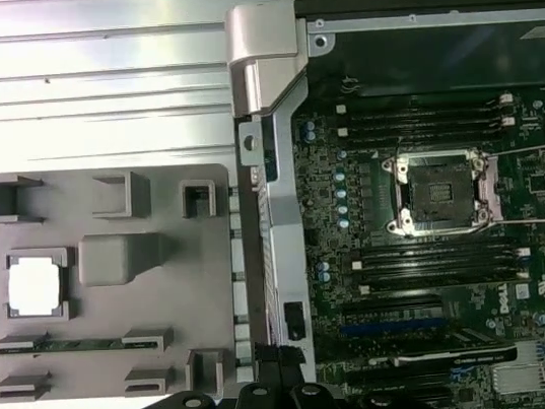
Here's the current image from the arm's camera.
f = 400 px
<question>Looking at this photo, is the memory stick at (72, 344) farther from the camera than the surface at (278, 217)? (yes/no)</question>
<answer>Yes</answer>
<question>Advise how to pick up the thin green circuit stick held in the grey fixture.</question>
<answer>Grip it gently by its edges.</answer>
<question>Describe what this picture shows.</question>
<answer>An open computer chassis with a green motherboard sits on the right, beside a grey fixture tray holding computer parts on a ridged metal surface, with the dark tip of a gripper at the bottom edge.</answer>
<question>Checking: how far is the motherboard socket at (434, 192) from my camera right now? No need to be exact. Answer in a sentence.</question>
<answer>From the viewpoint of this photo, the motherboard socket at (434, 192) is 15 inches away.</answer>
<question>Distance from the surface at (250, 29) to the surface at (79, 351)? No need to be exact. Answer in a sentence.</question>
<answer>The surface at (79, 351) and the surface at (250, 29) are 12 inches apart.</answer>
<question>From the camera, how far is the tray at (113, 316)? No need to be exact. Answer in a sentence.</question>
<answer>The tray at (113, 316) appears at a camera distance of 14 inches.</answer>
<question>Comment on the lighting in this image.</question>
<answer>The lighting is uneven, with bright glare on the metal and the square chip at left while the right side is dark.</answer>
